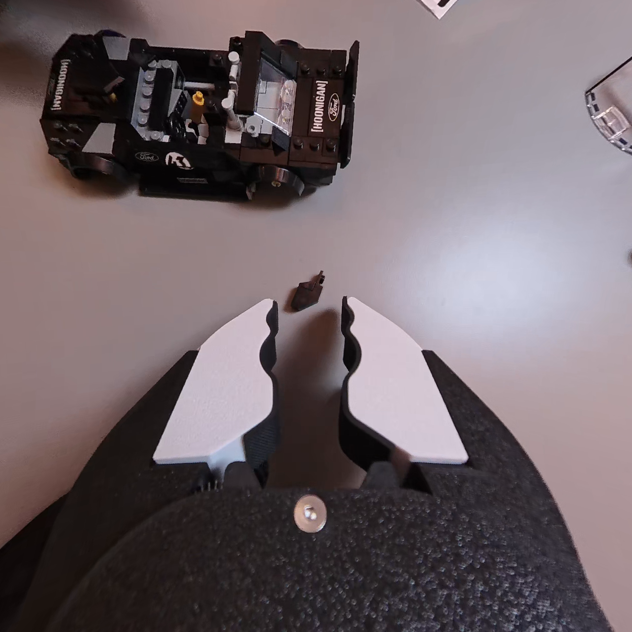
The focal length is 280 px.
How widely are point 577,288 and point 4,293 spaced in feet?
1.062

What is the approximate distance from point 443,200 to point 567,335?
0.099 m

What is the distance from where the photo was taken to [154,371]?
152mm

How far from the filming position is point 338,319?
154mm

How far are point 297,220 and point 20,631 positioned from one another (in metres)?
0.162

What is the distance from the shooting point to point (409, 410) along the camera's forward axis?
0.073m

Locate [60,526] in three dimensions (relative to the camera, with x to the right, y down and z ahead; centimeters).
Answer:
(-4.7, 3.9, 5.0)

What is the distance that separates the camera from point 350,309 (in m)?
0.117

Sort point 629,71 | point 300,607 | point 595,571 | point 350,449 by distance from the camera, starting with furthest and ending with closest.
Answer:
point 629,71 > point 595,571 > point 350,449 > point 300,607

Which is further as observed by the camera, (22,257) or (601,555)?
(22,257)

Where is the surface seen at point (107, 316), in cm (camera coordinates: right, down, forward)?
(-11.9, 0.1, 15.5)

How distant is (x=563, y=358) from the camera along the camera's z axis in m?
0.150

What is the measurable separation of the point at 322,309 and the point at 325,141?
0.276 feet

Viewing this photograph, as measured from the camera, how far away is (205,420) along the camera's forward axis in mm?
70

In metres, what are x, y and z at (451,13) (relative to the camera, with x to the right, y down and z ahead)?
(0.083, -0.186, 0.174)

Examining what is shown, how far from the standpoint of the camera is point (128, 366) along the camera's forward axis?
0.499 ft

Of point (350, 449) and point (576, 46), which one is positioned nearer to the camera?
point (350, 449)

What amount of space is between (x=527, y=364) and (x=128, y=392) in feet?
0.714

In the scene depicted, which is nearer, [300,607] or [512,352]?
[300,607]

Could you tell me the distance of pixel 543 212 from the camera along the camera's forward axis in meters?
0.160

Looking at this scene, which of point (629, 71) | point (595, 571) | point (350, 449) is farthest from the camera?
point (629, 71)

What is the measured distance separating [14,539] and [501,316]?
27.3cm

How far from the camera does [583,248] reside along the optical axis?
157 millimetres
